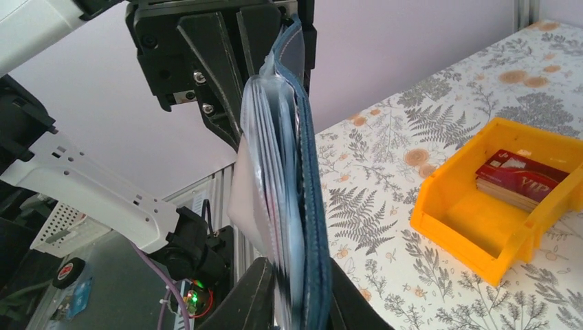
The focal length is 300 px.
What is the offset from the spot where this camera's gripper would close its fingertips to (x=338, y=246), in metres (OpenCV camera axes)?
(0.070, 0.090, 0.368)

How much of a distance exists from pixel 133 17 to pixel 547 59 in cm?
66.6

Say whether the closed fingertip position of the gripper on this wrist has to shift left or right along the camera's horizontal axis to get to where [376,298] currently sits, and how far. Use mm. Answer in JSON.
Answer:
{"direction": "right", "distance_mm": 108}

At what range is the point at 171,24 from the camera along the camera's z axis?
14.1 centimetres

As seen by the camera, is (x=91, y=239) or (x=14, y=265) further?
(x=14, y=265)

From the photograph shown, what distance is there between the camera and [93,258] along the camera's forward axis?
76.4 cm

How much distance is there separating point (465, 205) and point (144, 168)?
2.299ft

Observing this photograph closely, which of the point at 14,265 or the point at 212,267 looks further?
the point at 14,265

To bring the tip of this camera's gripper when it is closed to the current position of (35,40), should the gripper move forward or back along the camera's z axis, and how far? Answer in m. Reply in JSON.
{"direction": "forward", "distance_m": 0.136}

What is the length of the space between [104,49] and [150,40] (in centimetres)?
53.4

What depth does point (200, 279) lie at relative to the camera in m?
0.48

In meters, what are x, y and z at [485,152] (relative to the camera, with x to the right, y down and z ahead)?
(0.263, -0.020, 0.399)

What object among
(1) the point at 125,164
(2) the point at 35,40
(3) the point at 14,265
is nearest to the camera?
(2) the point at 35,40

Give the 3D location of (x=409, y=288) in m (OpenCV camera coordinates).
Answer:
(0.149, 0.154, 0.374)

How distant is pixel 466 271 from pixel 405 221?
0.10 meters

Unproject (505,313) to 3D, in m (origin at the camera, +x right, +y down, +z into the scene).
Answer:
(0.228, 0.156, 0.313)

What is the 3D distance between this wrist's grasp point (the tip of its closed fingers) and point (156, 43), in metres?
0.13

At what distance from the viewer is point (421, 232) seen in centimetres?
38.8

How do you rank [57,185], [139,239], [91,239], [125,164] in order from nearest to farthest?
1. [57,185]
2. [139,239]
3. [125,164]
4. [91,239]

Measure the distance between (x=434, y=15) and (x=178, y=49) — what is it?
0.63 metres

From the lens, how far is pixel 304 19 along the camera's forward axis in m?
0.17

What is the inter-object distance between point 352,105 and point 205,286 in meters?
0.50

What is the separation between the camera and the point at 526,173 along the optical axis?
369mm

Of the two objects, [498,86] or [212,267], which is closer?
[212,267]

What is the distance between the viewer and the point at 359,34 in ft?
2.00

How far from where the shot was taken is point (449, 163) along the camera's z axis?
14.94 inches

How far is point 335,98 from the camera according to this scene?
0.69 meters
